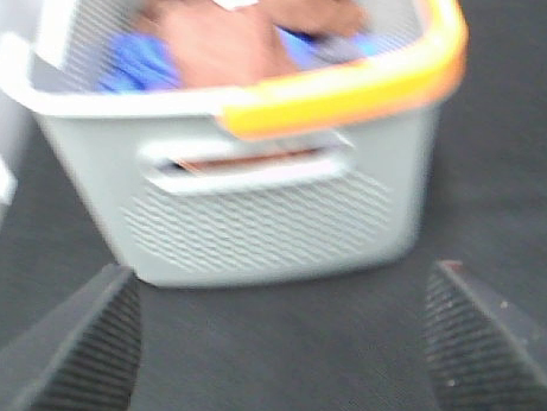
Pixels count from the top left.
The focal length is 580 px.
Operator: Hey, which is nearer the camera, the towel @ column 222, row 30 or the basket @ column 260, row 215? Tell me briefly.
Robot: The basket is nearer.
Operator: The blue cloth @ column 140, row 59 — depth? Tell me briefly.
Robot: 0.510 metres, roughly.
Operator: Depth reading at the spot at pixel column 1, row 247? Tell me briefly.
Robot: 0.491 metres from the camera.
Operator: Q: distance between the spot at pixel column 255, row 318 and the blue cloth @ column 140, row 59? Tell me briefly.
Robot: Estimated: 0.246 metres.
